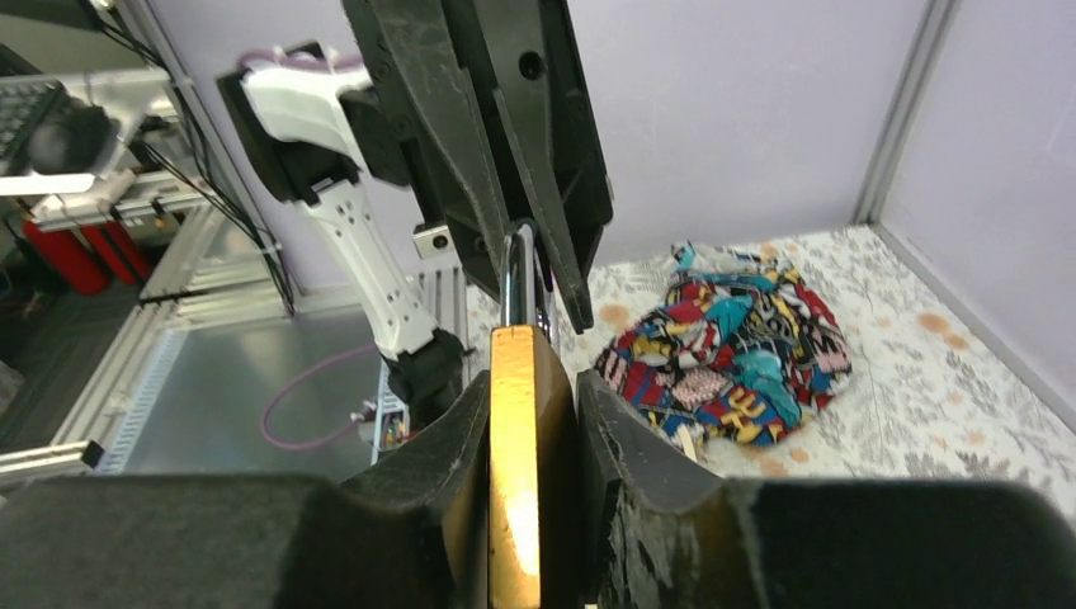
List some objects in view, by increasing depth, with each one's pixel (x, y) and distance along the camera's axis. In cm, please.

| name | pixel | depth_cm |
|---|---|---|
| black computer mouse | [69, 140] | 57.3 |
| colorful patterned cloth | [745, 352] | 67.7 |
| red cylinder | [111, 241] | 218.7 |
| red cylinder | [64, 250] | 231.0 |

